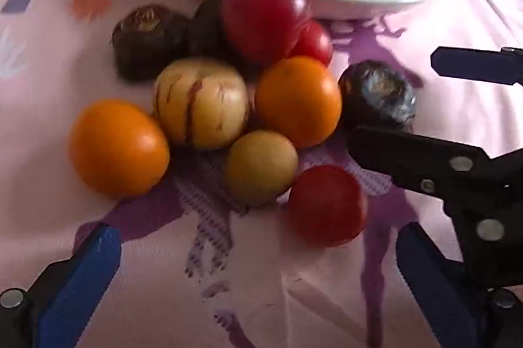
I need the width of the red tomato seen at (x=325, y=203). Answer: Roughly 29 millimeters
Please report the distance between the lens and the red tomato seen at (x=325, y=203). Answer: Roughly 115 millimeters
